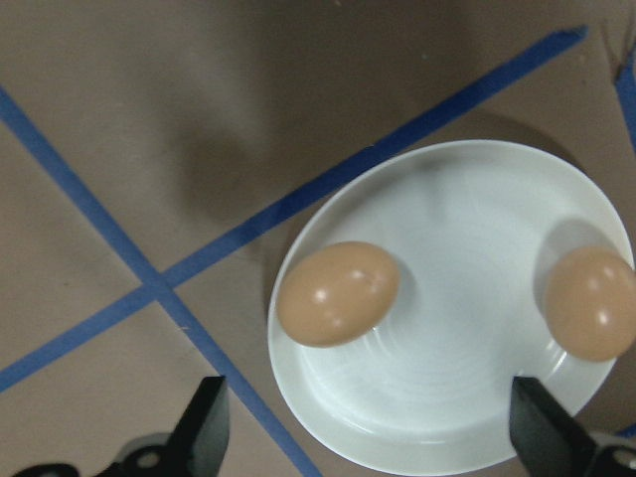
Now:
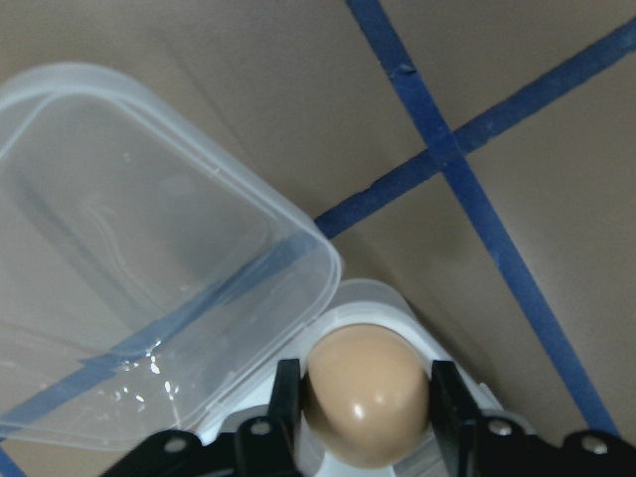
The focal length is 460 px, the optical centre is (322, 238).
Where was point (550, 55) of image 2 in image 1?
out of view
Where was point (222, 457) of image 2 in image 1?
on the gripper
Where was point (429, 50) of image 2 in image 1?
out of view
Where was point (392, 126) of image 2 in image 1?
out of view
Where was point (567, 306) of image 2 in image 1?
out of view
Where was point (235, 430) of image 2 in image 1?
on the gripper
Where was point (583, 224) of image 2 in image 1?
out of view
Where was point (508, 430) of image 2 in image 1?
on the gripper
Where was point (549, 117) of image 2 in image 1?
out of view
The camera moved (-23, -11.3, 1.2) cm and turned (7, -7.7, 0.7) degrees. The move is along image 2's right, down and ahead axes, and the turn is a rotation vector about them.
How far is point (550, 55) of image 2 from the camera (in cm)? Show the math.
Same point in image 1: out of view, so can't triangulate
Estimated depth ≈ 15.9 cm
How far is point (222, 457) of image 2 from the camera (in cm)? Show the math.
Same point in image 1: it moves with the camera, so can't triangulate
Estimated depth ≈ 10.3 cm
